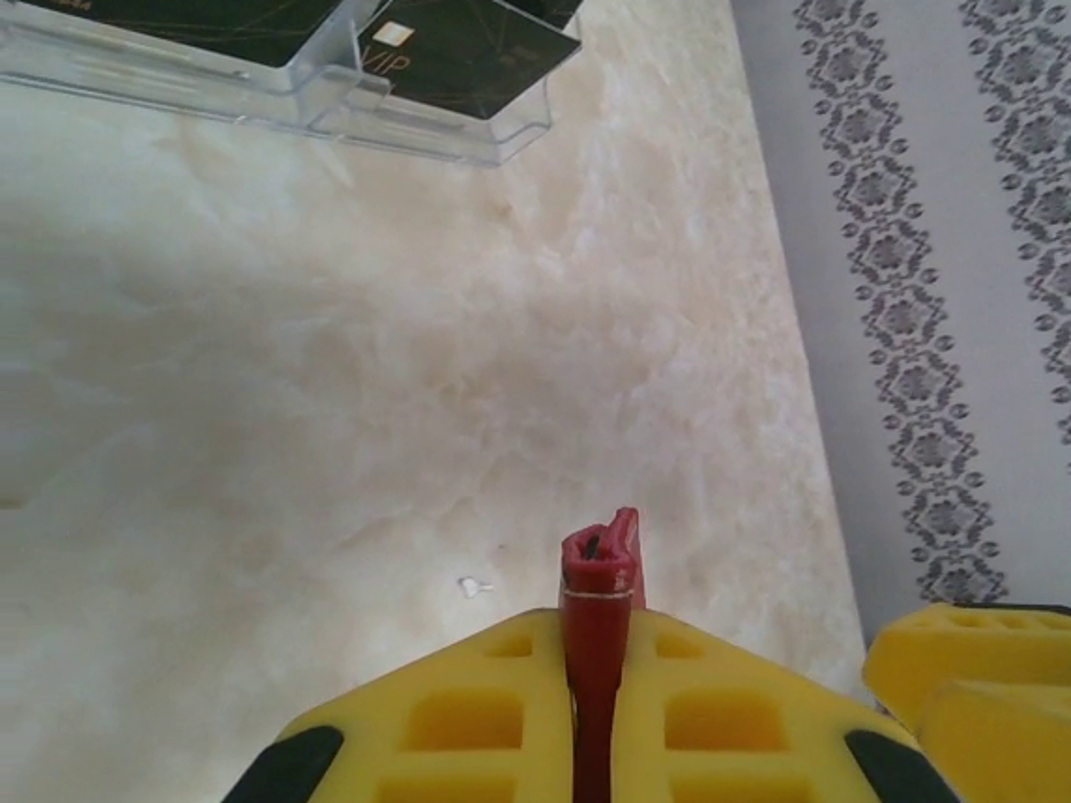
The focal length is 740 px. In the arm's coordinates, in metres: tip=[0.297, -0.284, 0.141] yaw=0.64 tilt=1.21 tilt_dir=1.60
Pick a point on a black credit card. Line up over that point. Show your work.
Black credit card: at (452, 47)
Going straight down, the gripper lands at: (106, 667)
Error right in the picture: about 0.042 m
Error up in the picture: about 0.198 m
Picture right, in the arm's axes = (cos(yaw), sin(yaw)) = (cos(0.64), sin(0.64)) = (0.802, 0.597)
Picture up, in the arm's axes = (-sin(yaw), cos(yaw)) = (-0.597, 0.802)
Move = error right * picture right + error up * picture up = 0.042 * (0.802, 0.597) + 0.198 * (-0.597, 0.802) = (-0.085, 0.184) m
New position = tip + move = (0.297, -0.284) + (-0.085, 0.184) = (0.212, -0.100) m
Distance to move = sqrt((-0.085)^2 + 0.184^2) = 0.203 m
Already lined up (within 0.02 m)? 0.203 >= 0.02, so no
